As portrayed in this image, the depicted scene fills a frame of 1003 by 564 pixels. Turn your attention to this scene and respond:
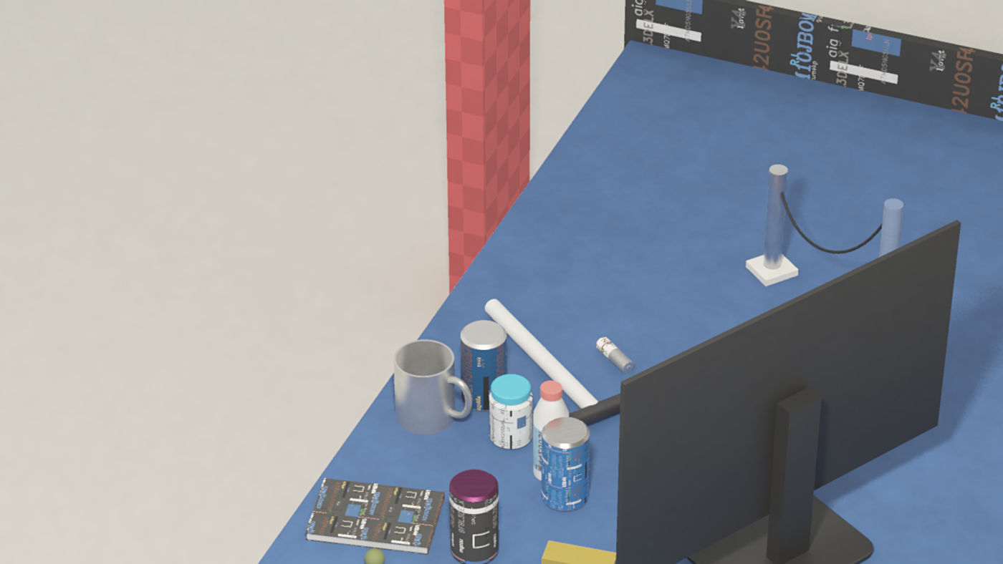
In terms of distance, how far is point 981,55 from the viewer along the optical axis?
15.386 ft

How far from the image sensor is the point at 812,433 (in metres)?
3.759

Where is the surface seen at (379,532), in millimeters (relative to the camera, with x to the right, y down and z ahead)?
(-167, 343, 3920)

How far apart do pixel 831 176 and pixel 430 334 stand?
2.489 ft

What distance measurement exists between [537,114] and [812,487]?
2.527 m

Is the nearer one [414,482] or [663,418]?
[663,418]

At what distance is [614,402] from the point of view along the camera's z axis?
4.123 meters

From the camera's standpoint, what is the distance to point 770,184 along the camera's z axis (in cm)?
430.4

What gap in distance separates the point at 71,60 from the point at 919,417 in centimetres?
299.4

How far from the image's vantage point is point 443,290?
5.738 m

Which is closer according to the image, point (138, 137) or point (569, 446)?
point (569, 446)

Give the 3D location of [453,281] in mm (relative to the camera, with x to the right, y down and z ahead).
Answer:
(-94, -1, 5591)

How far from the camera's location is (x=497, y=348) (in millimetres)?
4081

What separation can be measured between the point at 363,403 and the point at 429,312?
12.09 inches

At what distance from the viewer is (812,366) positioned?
3731 millimetres

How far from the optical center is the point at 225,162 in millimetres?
6100

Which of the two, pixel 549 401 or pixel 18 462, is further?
pixel 18 462
